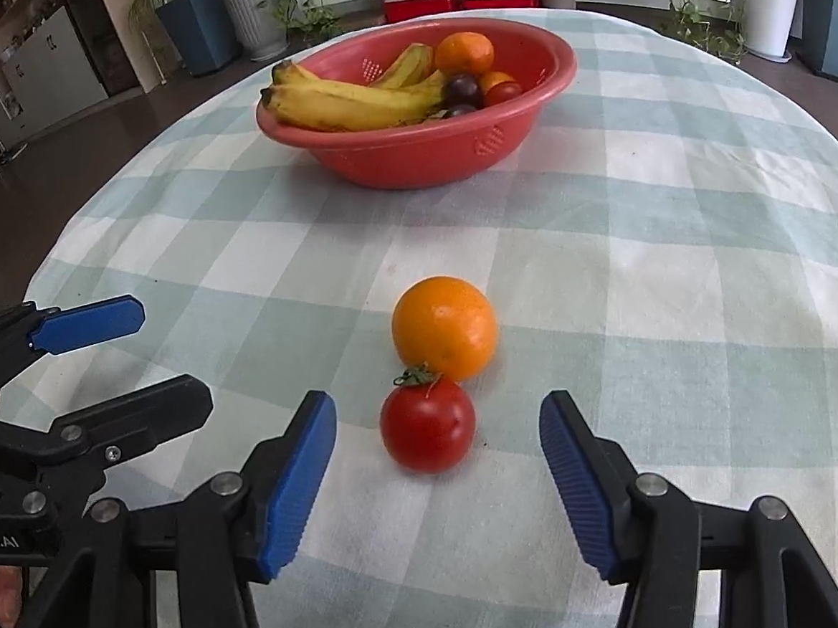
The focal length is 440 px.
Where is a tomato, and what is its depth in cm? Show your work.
Position in the image: (427, 422)
Edges: (381, 437), (476, 419)
Span in the image = √((476 - 381)² + (437 - 419)²) = 97 px
Real span ≈ 3.1 cm
Depth = focal length · real span / span in the image = 440 · 3.1 / 97 = 14.1 cm
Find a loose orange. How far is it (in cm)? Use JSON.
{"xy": [444, 327], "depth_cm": 14.7}
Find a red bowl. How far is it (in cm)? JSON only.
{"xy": [490, 141], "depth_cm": 21.1}
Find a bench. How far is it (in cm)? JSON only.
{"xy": [755, 234], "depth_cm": 18.3}
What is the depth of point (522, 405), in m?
0.155
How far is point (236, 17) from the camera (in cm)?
182.0
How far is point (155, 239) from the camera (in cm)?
26.5
